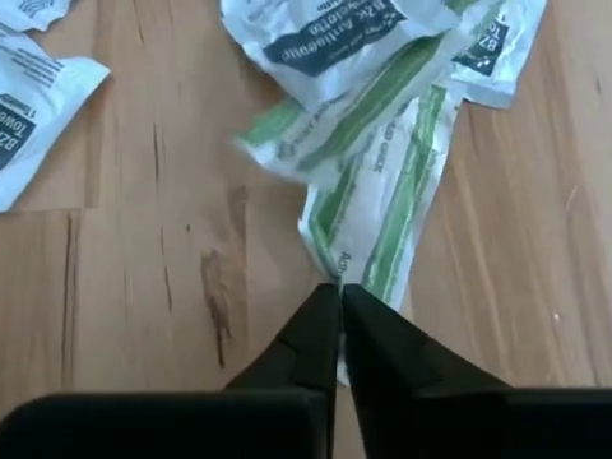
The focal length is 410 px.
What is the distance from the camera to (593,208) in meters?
0.12

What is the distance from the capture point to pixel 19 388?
110mm

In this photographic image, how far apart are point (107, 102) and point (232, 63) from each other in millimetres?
40

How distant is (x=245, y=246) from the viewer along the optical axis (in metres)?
0.12

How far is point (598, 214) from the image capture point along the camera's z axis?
123 millimetres

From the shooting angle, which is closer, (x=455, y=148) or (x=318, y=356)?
(x=318, y=356)

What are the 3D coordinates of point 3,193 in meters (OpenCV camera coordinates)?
(-0.086, -0.010, 0.116)

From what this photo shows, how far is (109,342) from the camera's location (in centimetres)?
11.2

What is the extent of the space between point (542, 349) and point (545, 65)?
8.7 cm

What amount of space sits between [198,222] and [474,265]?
8.1cm

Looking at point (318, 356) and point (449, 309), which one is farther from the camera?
point (449, 309)

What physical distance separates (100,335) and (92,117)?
6.4cm

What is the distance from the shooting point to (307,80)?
0.11m

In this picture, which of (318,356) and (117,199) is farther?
(117,199)

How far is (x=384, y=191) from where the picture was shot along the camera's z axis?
4.60 inches

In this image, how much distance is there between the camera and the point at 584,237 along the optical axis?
121mm

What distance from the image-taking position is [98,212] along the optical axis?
0.388 ft

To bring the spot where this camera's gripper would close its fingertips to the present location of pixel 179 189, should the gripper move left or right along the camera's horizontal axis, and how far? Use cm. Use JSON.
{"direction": "left", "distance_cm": 4.7}

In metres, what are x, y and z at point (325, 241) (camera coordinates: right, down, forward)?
(0.005, 0.003, 0.115)

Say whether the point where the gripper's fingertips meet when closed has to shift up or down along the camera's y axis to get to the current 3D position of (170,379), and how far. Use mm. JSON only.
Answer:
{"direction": "down", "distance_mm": 22}

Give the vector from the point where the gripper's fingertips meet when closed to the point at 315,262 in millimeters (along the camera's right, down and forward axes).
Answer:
(-8, -10, 7)

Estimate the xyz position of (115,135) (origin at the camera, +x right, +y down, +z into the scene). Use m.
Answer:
(-0.057, -0.028, 0.122)

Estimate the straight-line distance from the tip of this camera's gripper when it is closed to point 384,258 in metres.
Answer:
0.02

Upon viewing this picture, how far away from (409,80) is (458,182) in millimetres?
33

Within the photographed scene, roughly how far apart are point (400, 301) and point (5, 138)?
4.82 inches
